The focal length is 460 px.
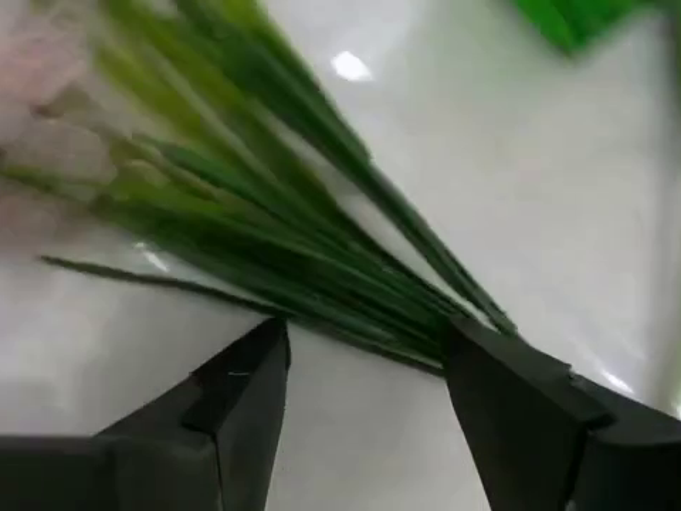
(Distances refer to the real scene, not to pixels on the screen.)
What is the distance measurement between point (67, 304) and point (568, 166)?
6.19 inches

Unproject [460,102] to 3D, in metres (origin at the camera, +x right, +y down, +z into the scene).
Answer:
(0.038, -0.048, 0.147)

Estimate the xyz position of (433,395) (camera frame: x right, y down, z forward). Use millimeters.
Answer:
(26, 40, 131)

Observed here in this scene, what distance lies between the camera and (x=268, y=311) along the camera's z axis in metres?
0.119

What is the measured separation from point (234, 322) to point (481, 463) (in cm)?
6.5

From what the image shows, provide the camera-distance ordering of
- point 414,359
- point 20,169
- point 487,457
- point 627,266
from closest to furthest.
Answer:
point 487,457, point 20,169, point 414,359, point 627,266

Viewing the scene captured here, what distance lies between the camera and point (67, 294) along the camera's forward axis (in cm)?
10.6

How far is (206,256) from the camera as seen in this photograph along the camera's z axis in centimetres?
11.5

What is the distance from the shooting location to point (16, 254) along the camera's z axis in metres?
0.103

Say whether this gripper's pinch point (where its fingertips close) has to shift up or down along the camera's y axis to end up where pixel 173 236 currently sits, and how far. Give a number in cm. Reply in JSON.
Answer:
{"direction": "up", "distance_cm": 2.5}

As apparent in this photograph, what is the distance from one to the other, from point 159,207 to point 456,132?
0.091m

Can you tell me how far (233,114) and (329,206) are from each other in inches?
1.38

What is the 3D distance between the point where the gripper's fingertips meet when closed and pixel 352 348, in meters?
0.016

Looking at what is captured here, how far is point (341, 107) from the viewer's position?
13.1cm

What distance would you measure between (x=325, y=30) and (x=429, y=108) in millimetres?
38

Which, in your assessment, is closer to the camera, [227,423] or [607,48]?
[227,423]

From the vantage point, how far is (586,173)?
0.162 m

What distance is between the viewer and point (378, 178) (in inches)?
5.15

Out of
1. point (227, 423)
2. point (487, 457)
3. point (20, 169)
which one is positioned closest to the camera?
point (227, 423)

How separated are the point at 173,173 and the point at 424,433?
0.318 ft

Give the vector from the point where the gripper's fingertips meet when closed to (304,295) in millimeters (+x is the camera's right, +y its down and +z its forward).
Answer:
(-14, -10, 11)

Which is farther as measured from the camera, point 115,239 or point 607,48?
point 607,48

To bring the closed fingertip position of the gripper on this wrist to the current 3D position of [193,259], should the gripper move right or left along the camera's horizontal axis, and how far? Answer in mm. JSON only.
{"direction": "left", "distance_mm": 42}

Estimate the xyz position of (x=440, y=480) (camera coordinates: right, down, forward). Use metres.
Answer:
(0.028, 0.063, 0.129)

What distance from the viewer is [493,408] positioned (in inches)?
3.12

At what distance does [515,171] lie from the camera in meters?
0.151
